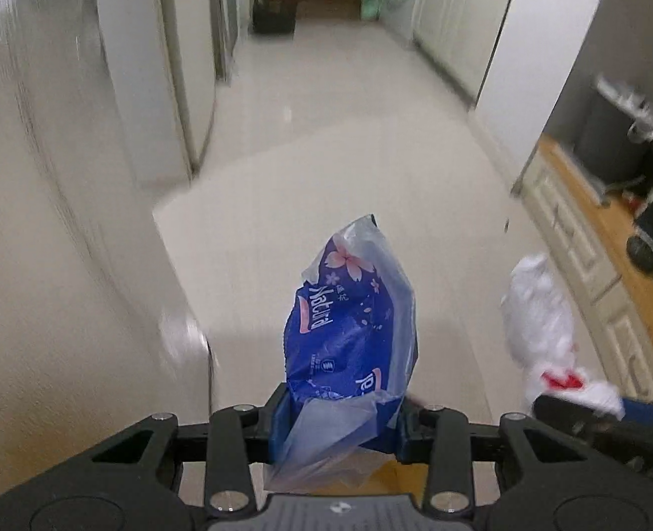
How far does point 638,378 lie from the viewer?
658mm

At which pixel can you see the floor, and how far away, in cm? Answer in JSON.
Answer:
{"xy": [340, 141], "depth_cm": 128.5}

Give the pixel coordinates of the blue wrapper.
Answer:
(350, 331)

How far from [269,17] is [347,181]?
4.832 feet

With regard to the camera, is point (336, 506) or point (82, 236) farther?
point (82, 236)

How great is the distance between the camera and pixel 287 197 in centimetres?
109.0

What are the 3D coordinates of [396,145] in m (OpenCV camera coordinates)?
(0.252, -0.443, 1.298)

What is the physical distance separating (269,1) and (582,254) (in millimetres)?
2172

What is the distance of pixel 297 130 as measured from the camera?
131.3 cm

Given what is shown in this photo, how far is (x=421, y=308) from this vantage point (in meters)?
0.89

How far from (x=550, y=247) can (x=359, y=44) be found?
66.04 inches

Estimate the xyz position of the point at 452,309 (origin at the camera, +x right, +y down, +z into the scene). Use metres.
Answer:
(0.315, 0.107, 0.893)

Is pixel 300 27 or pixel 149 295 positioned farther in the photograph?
pixel 300 27

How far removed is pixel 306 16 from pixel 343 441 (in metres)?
2.93

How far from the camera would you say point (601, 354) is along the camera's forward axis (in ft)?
2.66

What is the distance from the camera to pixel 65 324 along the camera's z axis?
0.722 feet

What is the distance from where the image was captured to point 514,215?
1.13 metres

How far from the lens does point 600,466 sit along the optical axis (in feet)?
0.18
